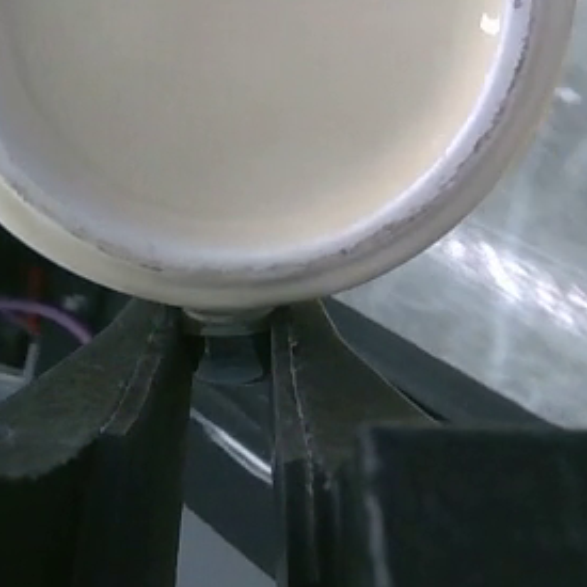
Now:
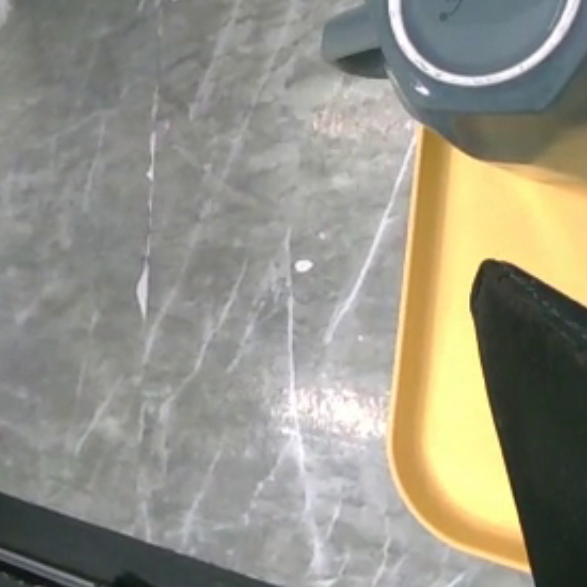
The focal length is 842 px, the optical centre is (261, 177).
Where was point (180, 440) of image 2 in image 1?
hidden
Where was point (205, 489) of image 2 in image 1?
[405, 270]
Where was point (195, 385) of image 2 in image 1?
hidden
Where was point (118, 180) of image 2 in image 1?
out of view
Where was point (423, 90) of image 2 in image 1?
out of view
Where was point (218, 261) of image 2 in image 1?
hidden
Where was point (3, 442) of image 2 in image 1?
hidden
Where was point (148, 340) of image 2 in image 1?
hidden
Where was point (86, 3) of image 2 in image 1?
out of view
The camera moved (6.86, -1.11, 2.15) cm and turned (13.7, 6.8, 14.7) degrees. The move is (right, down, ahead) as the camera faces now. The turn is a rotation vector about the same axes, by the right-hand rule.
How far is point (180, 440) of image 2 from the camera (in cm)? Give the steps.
Same point in image 1: hidden, so can't triangulate
Estimated depth ≈ 37.8 cm
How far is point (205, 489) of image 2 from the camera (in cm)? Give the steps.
Same point in image 1: (405, 270)
Lens distortion: small
With the camera's turn undone = (405, 270) rotated by (-13.7, -6.8, -14.7) degrees = (355, 449)
Disparity in x = 355 - 205 = 150 px
Pixels from centre = 355 - 261 = 94 px
Depth = (focal length · move right - pixels from centre · move ahead) / disparity = (842 · 6.86 - 94 · 2.15) / 150 = (5776.12 - 202.1) / 150 = 5574.02 / 150 = 37.2 cm
